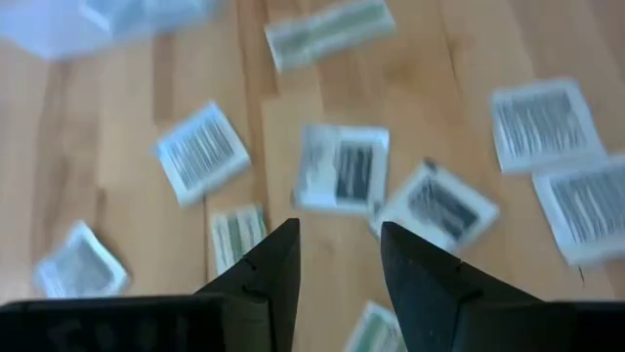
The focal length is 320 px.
Question: Give me the side offset to the white packet near (x=545, y=135), measured from the fingertips. Roughly is fine.
Answer: Right: 12 centimeters.

Question: How far should I advance the hand so its fingertips are level with the white packet near (x=545, y=135)? Roughly is fine.
Answer: 8 centimeters.

Question: Which vertical way does the arm shift, in its camera's picture, to aim straight at the white packet near (x=545, y=135)?
Answer: Up.

